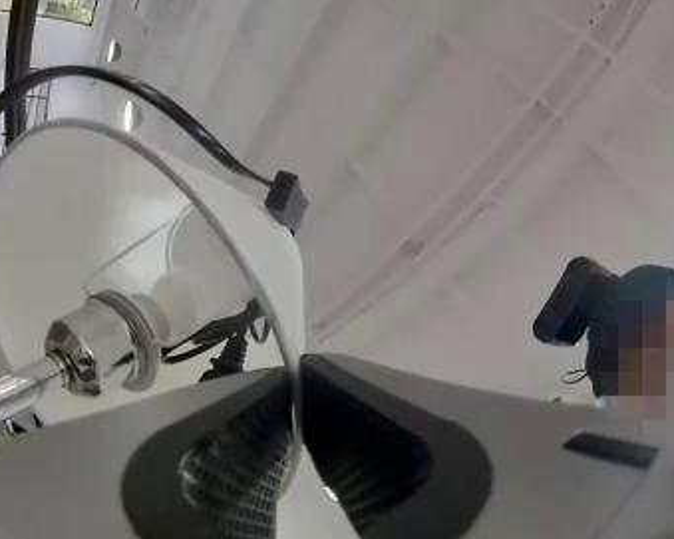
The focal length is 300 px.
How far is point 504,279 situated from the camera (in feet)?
7.308

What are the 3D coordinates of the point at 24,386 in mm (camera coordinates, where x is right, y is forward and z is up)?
(-143, 95, -65)

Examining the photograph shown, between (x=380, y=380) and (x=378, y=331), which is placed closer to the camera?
(x=380, y=380)

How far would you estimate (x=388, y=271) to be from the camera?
2790mm

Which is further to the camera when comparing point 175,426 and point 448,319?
point 448,319

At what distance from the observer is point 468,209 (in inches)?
88.32

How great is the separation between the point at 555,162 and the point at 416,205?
111.5 centimetres

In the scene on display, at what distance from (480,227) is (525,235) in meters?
0.338

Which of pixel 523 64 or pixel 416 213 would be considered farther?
pixel 416 213

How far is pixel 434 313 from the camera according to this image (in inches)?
103.72

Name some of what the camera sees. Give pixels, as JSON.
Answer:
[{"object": "chrome bulb socket", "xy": [98, 343]}, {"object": "shade", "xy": [120, 221]}]

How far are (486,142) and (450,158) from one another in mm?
305

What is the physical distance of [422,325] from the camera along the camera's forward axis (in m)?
2.727

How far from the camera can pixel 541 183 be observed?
6.236 feet

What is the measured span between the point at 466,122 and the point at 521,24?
0.838 metres

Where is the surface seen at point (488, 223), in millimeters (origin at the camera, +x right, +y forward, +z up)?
(1143, 2194, 314)

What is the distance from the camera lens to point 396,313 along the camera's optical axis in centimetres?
285.0

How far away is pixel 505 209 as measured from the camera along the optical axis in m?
2.093
